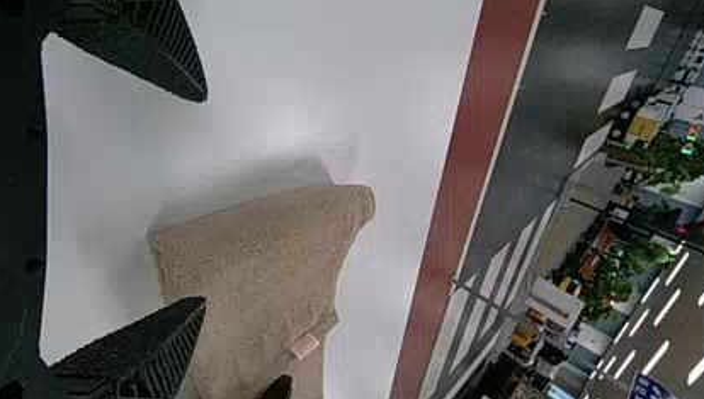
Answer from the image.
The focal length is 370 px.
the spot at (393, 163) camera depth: 0.436 m
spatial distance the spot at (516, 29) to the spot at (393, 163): 2.456 m
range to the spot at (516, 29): 2.390 m
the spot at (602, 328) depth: 13.364 m
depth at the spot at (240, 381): 0.366 m
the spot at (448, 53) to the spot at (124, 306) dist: 0.400 m
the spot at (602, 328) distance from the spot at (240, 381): 16.661 m
